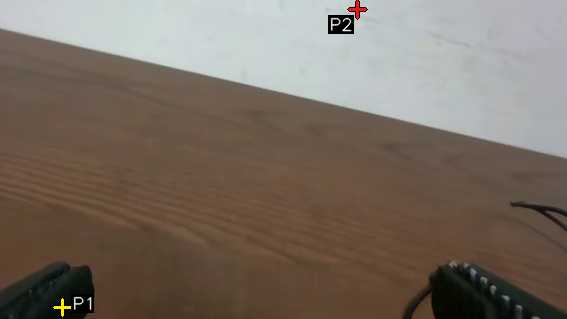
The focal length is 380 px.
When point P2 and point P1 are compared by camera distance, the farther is point P2.
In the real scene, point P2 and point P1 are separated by 54 cm, point to point.
